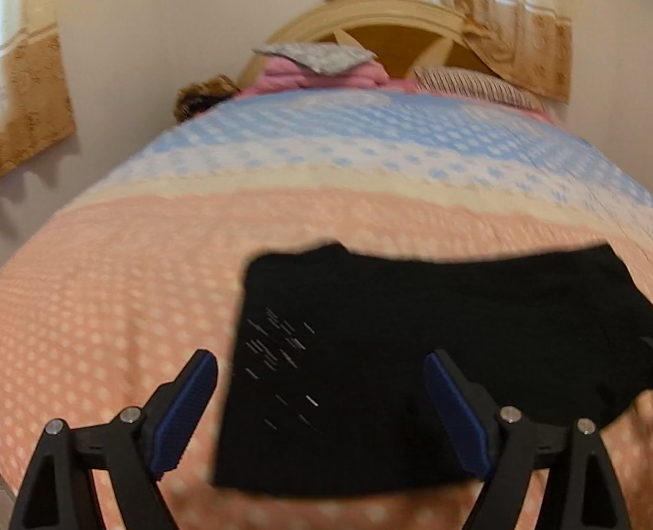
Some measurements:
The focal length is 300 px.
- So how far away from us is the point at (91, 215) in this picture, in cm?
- Estimated at 36.4 cm.
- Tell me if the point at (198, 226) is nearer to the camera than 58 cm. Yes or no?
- Yes.
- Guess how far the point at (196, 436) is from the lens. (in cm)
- It's about 13.9 cm away.
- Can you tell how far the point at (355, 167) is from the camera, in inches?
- 15.9 in, roughly.
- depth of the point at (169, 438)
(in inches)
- Roughly 2.5 in from the viewpoint.
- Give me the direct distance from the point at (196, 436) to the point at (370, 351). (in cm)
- About 11.2 cm.
